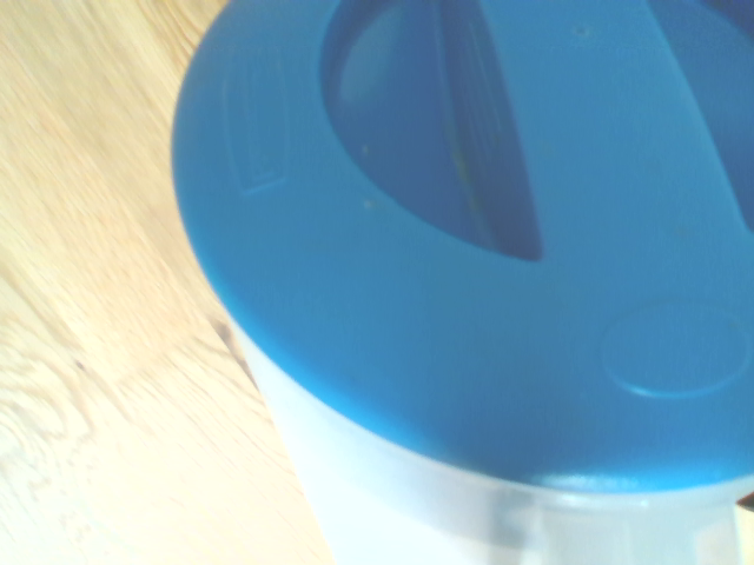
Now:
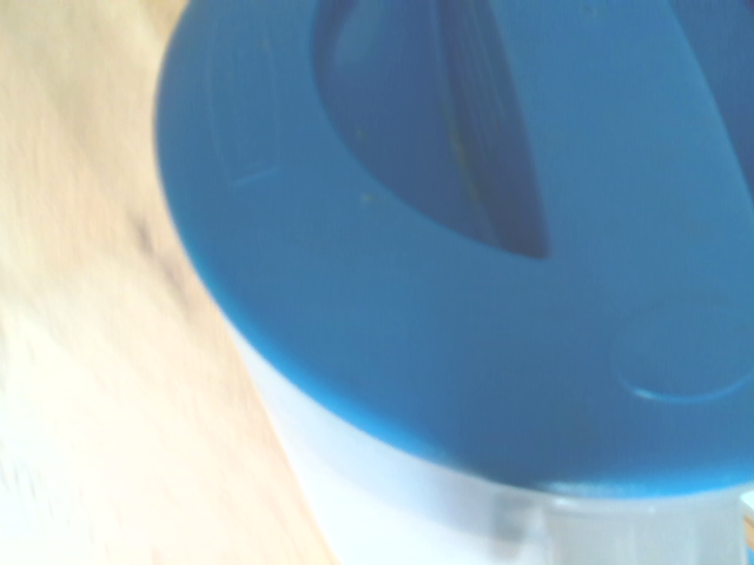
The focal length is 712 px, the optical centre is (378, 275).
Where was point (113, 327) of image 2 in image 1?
[203, 432]
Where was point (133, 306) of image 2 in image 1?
[222, 409]
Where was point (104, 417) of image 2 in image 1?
[195, 528]
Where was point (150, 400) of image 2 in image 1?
[240, 509]
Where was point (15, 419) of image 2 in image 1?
[110, 532]
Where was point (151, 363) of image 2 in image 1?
[240, 468]
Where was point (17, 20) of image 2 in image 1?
[115, 142]
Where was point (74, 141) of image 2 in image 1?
[167, 250]
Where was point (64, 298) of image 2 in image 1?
[157, 403]
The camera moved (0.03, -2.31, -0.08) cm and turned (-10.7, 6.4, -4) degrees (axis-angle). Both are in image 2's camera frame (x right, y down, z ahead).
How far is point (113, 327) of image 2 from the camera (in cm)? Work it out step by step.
Match in image 1: (203, 432)
Lens distortion: small
Corrected for the turn = (203, 432) rotated by (10.7, -6.4, 4) degrees = (115, 284)
Shift in y = 284 − 327 = -43 px
Pixels from centre = 284 − 275 = 9 px
Depth = (focal length × move down − pixels from centre × move ahead) / shift = (712 × (-2.31) − 9 × (-0.08)) / (-43) = (-1644.72 − (-0.72)) / (-43) = -1644 / (-43) = 38.2 cm
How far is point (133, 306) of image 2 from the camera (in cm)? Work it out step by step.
Match in image 1: (222, 409)
Lens distortion: small
Corrected for the turn = (222, 409) rotated by (10.7, -6.4, 4) degrees = (135, 262)
Shift in y = 262 − 306 = -44 px
Pixels from centre = 262 − 275 = -13 px
Depth = (focal length × move down − pixels from centre × move ahead) / shift = (712 × (-2.31) − (-13) × (-0.08)) / (-44) = (-1644.72 − 1.04) / (-44) = -1645.76 / (-44) = 37.4 cm
